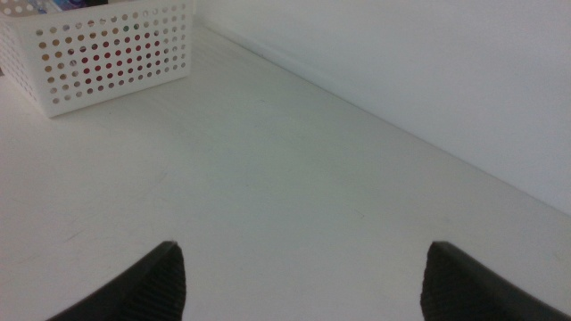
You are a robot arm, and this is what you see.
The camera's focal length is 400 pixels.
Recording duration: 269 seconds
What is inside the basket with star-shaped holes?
Its holes are round, not star-shaped.
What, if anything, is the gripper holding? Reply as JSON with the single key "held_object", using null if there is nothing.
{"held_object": null}
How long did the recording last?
The recording lasted 269 seconds.
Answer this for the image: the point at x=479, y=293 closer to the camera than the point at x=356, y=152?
yes
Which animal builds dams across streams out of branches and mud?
The beaver builds dams out of branches and mud.
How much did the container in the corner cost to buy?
Can't tell from a photo.
